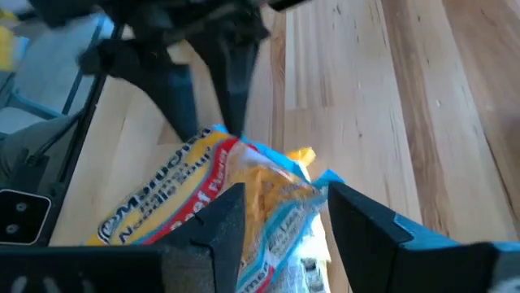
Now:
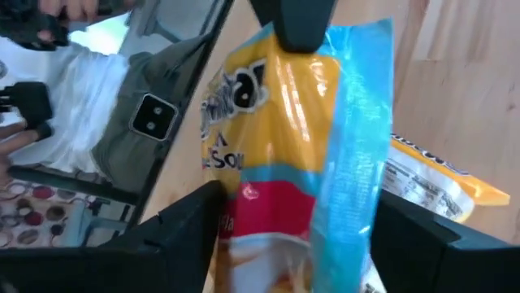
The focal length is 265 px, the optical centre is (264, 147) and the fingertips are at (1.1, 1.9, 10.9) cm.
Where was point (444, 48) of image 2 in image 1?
[305, 99]
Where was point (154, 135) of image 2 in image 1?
[19, 240]
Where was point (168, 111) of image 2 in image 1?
[39, 205]
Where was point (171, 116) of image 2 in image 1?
[45, 210]
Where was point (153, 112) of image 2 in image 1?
[15, 210]
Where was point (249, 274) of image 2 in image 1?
out of view
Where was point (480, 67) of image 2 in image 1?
[333, 109]
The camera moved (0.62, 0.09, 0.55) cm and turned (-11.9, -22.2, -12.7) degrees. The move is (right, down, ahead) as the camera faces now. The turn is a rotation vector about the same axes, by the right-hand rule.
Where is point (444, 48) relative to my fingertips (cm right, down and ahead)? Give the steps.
Same point in image 1: (305, 99)
Lens distortion: small
With the camera's turn undone = (305, 99) rotated by (11.9, 22.2, 12.7) degrees = (450, 51)
Disparity in x = 450 - 444 = 6 px, too small to triangulate
Depth by eye ≈ 17.0 cm
Right of the camera ≈ 11.6 cm
Down from the camera ≈ -6.5 cm
From the fingertips = (right, down, depth) - fingertips = (11.6, -6.5, 17.0) - (1.1, 1.9, 10.9) = (10.5, -8.4, 6.1) cm
Between the fingers? no
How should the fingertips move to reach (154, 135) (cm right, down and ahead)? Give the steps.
Same point in image 1: (19, 240)
Lens distortion: small
With the camera's turn undone = (19, 240) rotated by (11.9, 22.2, 12.7) degrees = (163, 136)
Disparity in x = 163 - 154 = 9 px, too small to triangulate
Depth by eye ≈ 29.4 cm
Right of the camera = (x - centre x) · depth / focal length = (154 - 264) · 29.4 / 265 = -12.2 cm
Down from the camera = (y - centre y) · depth / focal length = (135 - 147) · 29.4 / 265 = -1.3 cm
From the fingertips = (right, down, depth) - fingertips = (-12.2, -1.3, 29.4) - (1.1, 1.9, 10.9) = (-13.3, -3.2, 18.5) cm
Between the fingers? no
